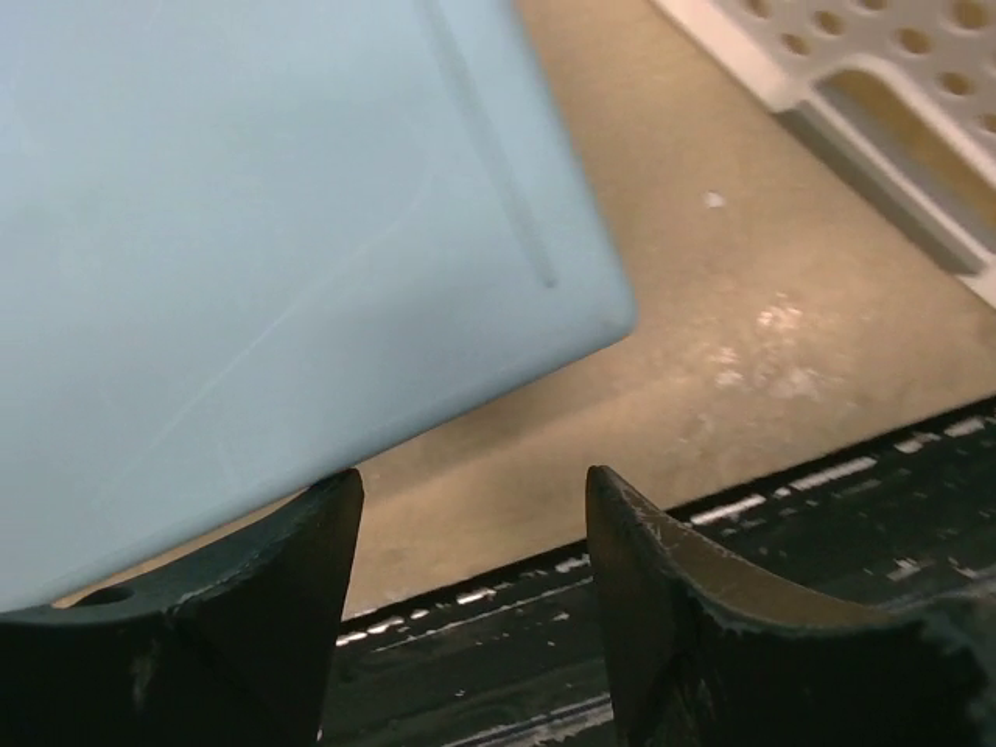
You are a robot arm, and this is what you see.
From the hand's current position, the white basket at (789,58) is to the right.
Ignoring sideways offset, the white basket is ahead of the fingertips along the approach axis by 9.3 centimetres.
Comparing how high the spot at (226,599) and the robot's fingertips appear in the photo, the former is lower.
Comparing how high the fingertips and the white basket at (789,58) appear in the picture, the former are lower.
